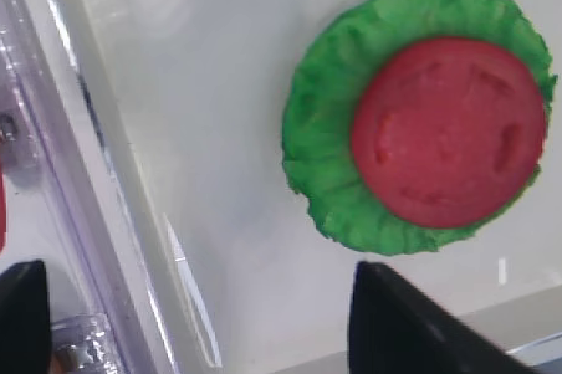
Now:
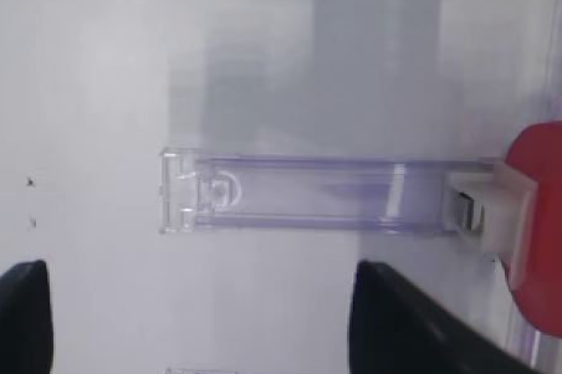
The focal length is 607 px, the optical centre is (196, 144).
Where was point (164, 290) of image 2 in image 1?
out of view
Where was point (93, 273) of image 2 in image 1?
out of view
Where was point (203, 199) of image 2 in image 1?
out of view
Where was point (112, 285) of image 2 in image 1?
out of view
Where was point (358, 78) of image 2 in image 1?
out of view
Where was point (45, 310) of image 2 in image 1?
on the gripper
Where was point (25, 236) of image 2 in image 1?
out of view
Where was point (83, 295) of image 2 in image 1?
out of view
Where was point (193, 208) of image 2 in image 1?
out of view
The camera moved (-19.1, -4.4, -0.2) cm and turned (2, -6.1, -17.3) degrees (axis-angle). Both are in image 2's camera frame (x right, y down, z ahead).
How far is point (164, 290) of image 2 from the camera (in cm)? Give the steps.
Match in image 1: out of view, so can't triangulate
Estimated depth ≈ 29.8 cm
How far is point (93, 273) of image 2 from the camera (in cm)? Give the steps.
Match in image 1: out of view, so can't triangulate
Estimated depth ≈ 29.8 cm
